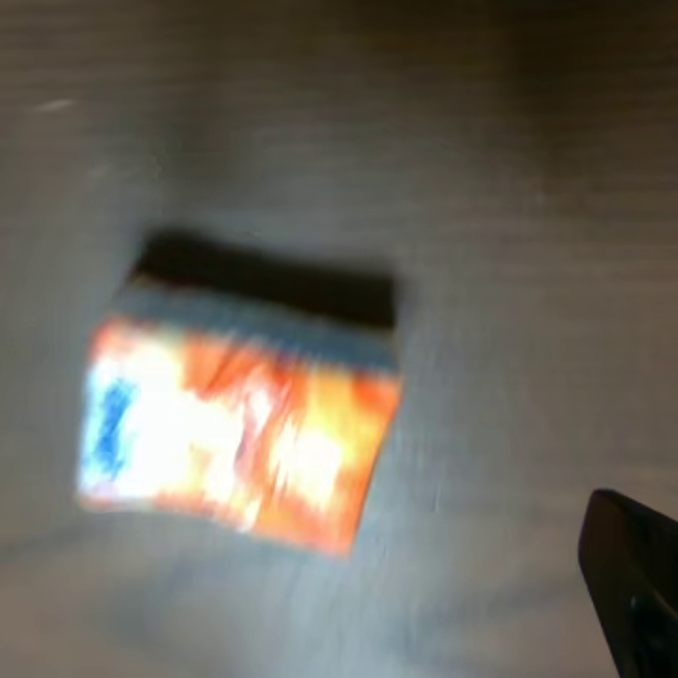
**Question:** How far left or right of the fingertips is the crinkled packet? Roughly is fine.
**Answer:** Left: 3 millimetres.

**Question:** Please estimate how far the crinkled packet lies ahead of the gripper tips along its pointing axis. Roughly is fine.
**Answer:** About 42 millimetres.

